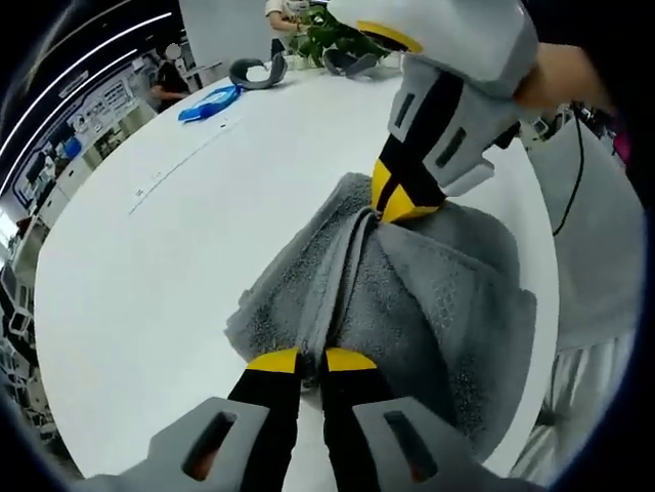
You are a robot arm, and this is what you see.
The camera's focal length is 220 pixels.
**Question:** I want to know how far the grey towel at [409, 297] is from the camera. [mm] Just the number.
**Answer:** 128

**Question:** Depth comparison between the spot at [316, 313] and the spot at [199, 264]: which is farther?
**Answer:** spot at [199, 264]

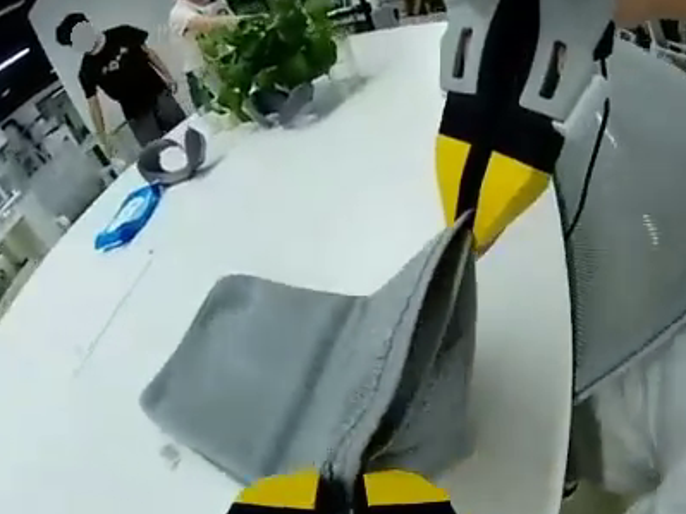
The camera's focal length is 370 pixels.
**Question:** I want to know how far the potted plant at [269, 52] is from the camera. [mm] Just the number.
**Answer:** 732

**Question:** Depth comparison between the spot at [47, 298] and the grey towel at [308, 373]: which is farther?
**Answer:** spot at [47, 298]

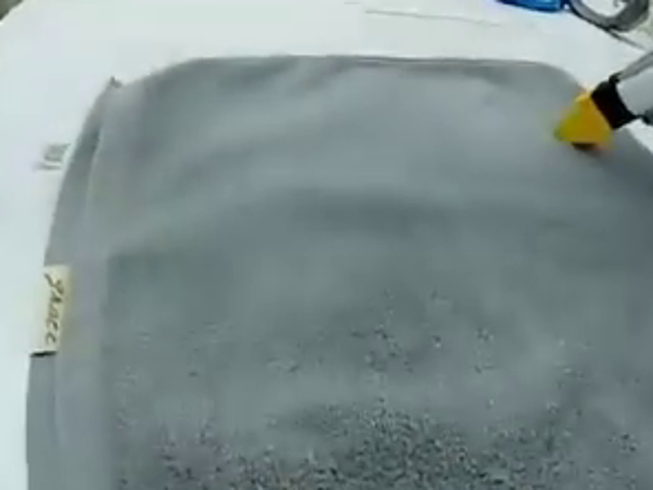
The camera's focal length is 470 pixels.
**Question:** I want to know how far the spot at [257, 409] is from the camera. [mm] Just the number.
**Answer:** 141

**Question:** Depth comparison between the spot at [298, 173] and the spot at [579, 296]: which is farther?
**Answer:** spot at [298, 173]

